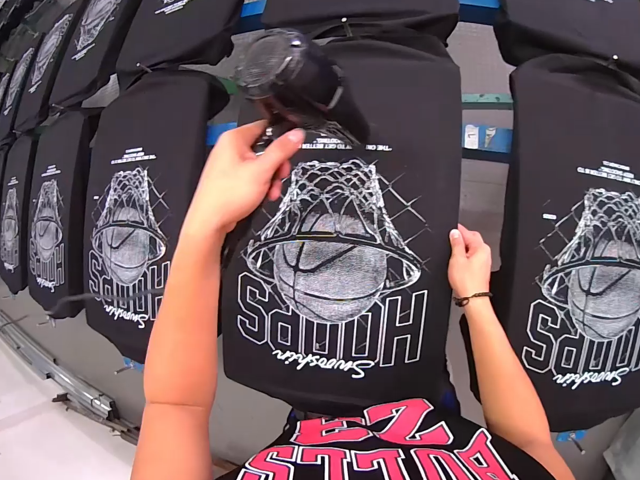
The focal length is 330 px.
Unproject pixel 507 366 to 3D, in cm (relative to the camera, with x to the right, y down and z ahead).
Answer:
(24.5, 16.9, 35.8)

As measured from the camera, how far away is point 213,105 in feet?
2.201

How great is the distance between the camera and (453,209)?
48.2cm

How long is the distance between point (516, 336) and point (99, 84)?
1278mm

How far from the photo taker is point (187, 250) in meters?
0.282

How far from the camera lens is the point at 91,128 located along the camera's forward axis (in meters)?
0.787

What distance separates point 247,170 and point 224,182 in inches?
0.92

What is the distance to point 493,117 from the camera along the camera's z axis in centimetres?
106.7

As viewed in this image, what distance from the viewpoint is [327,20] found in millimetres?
530

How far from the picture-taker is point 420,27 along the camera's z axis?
0.513 meters

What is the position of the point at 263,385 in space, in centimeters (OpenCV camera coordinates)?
(-11.7, 27.9, 58.4)

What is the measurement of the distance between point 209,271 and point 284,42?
215 mm

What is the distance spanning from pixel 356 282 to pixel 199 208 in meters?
0.313

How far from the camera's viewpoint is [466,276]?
1.378ft

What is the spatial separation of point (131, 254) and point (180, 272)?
495 millimetres

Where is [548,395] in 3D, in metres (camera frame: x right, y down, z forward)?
(0.396, 0.277, 0.422)

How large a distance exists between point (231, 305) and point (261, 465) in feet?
1.223

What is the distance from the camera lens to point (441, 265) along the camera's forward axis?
483mm
